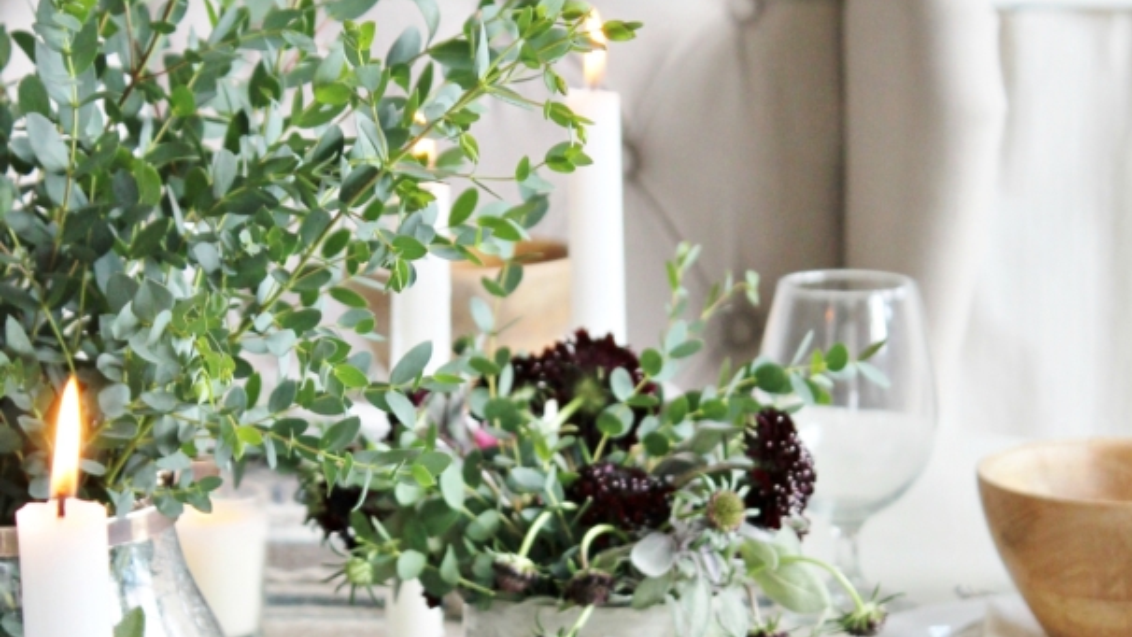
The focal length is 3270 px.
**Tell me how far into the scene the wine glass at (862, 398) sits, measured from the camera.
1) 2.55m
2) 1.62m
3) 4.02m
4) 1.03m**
2

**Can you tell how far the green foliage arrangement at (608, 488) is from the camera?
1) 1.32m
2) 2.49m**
1

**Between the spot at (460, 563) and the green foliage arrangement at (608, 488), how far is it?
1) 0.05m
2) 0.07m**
2

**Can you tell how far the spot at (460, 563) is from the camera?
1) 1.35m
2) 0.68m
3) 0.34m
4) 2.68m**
1

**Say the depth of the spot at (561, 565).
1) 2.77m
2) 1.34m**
2

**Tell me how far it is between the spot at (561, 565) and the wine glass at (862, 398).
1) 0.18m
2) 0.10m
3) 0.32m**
3

